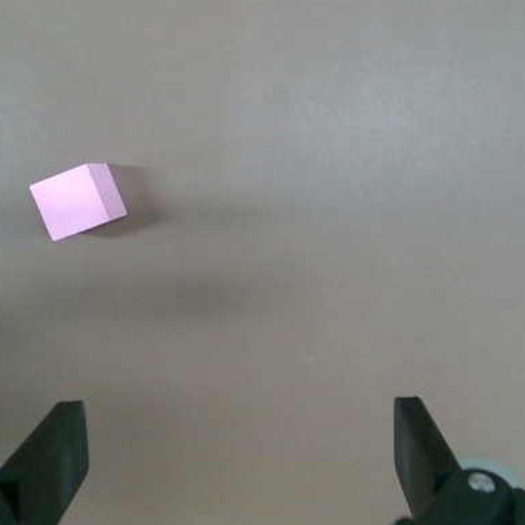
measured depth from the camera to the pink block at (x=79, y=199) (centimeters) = 50
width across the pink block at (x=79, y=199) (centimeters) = 8
